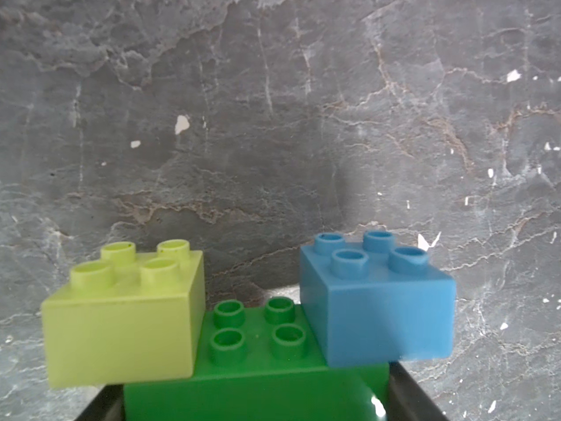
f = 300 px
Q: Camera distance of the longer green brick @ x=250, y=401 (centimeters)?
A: about 6.9 cm
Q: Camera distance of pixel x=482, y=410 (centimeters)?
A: about 16.8 cm
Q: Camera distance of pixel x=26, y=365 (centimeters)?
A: about 10.0 cm
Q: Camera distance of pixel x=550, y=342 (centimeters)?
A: about 17.1 cm
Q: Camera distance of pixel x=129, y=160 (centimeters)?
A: about 9.4 cm
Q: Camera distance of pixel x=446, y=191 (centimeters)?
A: about 13.1 cm
